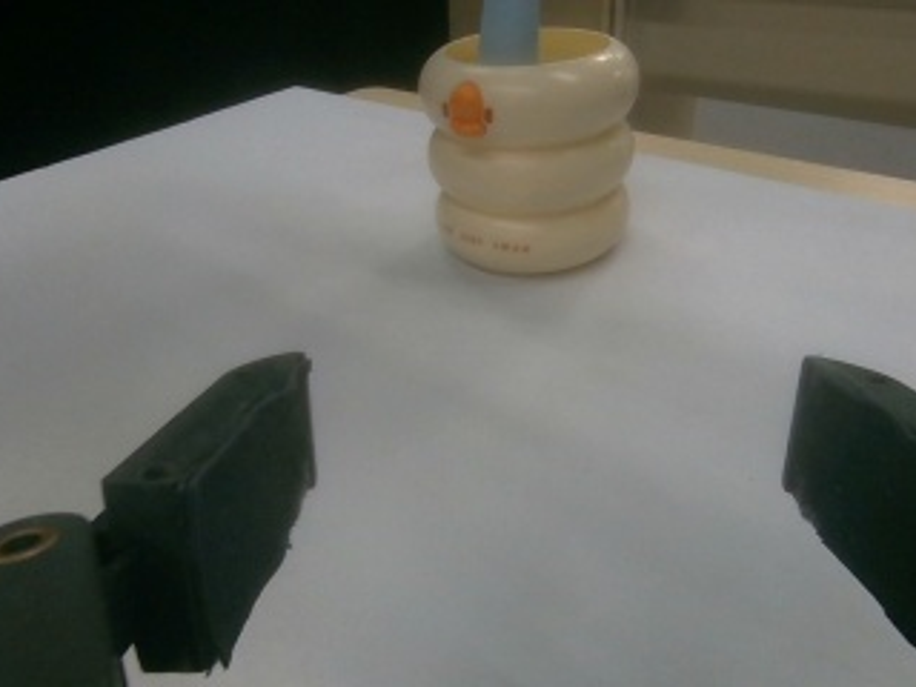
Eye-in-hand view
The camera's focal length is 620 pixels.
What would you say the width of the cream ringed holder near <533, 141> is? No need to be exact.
10 centimeters
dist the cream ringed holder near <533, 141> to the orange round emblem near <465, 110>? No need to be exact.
3 centimeters
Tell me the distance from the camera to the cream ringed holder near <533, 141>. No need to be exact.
27 centimeters
